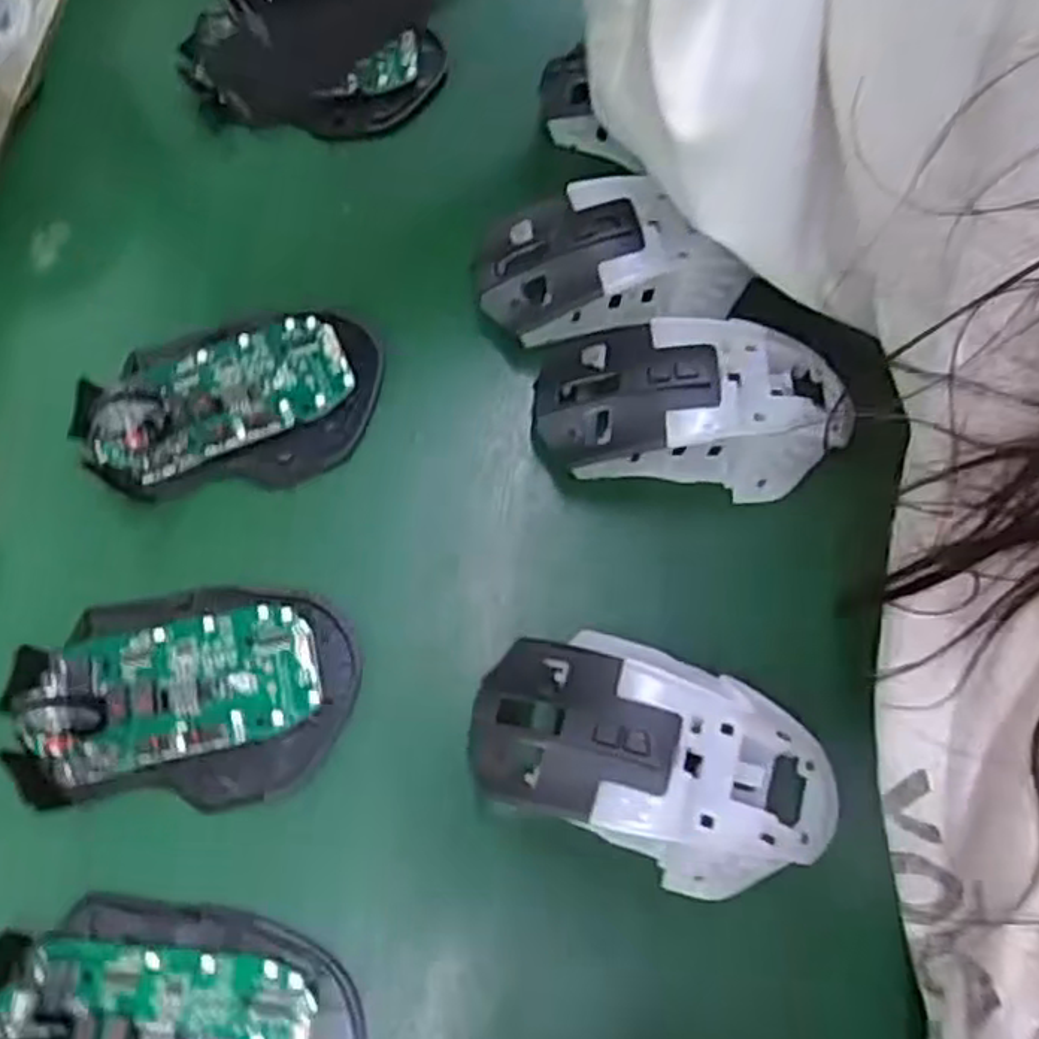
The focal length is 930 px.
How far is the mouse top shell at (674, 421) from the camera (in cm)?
33.9
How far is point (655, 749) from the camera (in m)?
0.274
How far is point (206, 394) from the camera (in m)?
0.346
